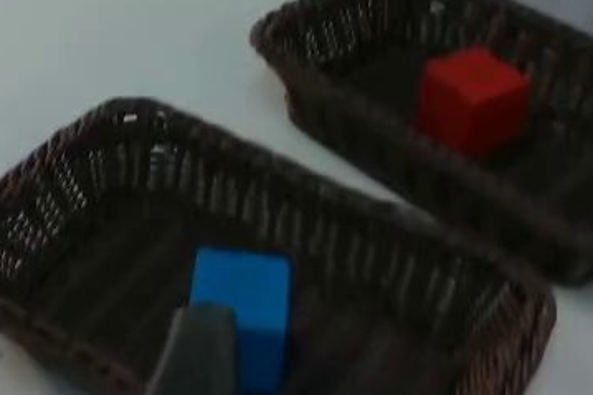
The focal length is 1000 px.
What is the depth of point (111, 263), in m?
0.590
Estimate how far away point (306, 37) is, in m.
0.724
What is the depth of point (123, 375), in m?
0.468
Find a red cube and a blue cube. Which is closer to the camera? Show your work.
Red cube: pixel (471, 95), depth: about 64.1 cm
Blue cube: pixel (248, 283), depth: about 51.2 cm
Depths: 51.2 < 64.1
Answer: blue cube
